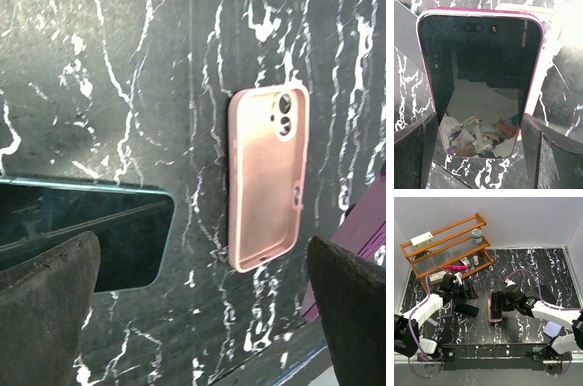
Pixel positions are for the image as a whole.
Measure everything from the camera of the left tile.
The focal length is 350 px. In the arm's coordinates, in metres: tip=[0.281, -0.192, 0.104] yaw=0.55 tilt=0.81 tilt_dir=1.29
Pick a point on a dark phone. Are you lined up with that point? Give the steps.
Dark phone: at (26, 233)
Where the gripper would land if lowered straight down: (122, 188)
Error right in the image ≈ -0.056 m
Error up in the image ≈ -0.013 m
Image right, in the arm's axes = (cos(yaw), sin(yaw)) = (cos(0.55), sin(0.55)) = (0.853, 0.523)
Image up, in the arm's axes = (-sin(yaw), cos(yaw)) = (-0.523, 0.853)
Move = error right * image right + error up * image up = -0.056 * (0.853, 0.523) + (-0.013) * (-0.523, 0.853) = (-0.041, -0.040) m
New position = tip + move = (0.281, -0.192) + (-0.041, -0.040) = (0.240, -0.232) m
Distance to move = sqrt((-0.041)^2 + (-0.040)^2) = 0.057 m
Lined up (within 0.02 m)? 0.057 >= 0.02, so no
